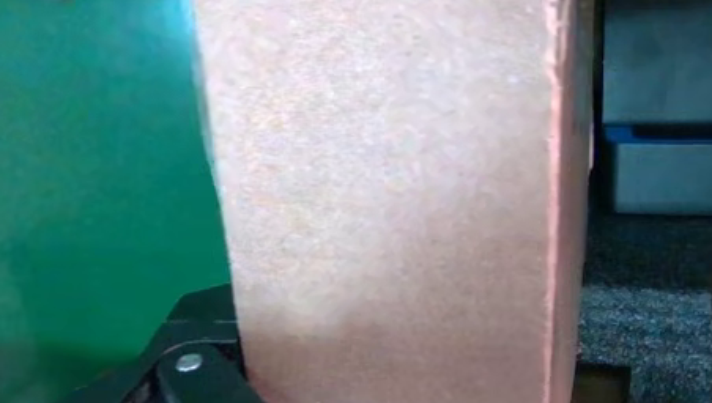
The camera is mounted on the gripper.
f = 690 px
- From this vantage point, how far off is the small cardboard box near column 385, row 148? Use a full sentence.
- The small cardboard box near column 385, row 148 sits 106 mm from the camera.
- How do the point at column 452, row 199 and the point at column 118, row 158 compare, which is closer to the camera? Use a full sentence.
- Of the point at column 452, row 199 and the point at column 118, row 158, the one in front from the camera's view is the point at column 452, row 199.
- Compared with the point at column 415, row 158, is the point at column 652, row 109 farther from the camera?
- Yes.
